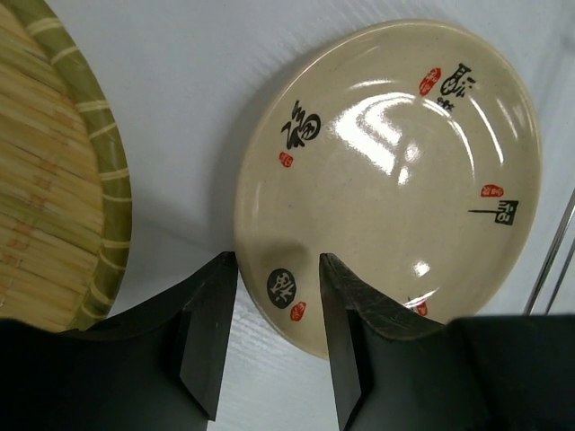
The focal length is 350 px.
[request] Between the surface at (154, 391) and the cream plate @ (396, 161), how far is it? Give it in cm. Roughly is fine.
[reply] 13
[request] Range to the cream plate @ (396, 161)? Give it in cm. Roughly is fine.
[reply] 16
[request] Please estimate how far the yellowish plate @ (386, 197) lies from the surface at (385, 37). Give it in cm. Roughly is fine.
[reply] 7
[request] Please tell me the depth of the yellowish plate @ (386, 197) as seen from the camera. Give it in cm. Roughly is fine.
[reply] 16
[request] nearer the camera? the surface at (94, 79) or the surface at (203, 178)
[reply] surface at (94, 79)
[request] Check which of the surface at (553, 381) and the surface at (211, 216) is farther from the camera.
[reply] surface at (211, 216)
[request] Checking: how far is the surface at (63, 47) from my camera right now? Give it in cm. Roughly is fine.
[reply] 10
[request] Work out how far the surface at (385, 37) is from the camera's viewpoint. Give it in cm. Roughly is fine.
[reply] 14
